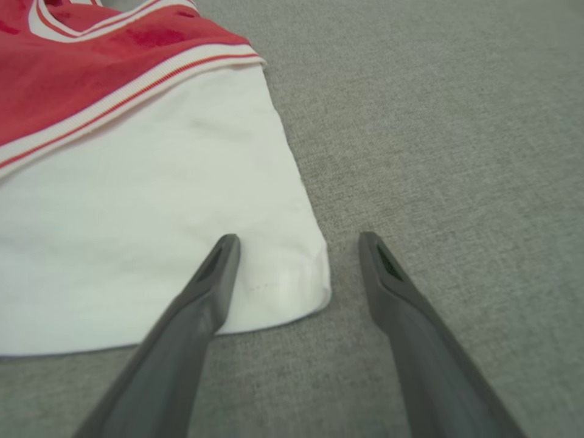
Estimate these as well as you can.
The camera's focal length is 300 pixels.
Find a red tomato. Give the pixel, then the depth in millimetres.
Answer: I can't answer that: there isn't a red tomato in the photo.
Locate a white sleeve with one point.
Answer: (288, 286)
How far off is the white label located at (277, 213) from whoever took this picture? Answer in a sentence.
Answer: I don't see the white label anywhere in the frame.
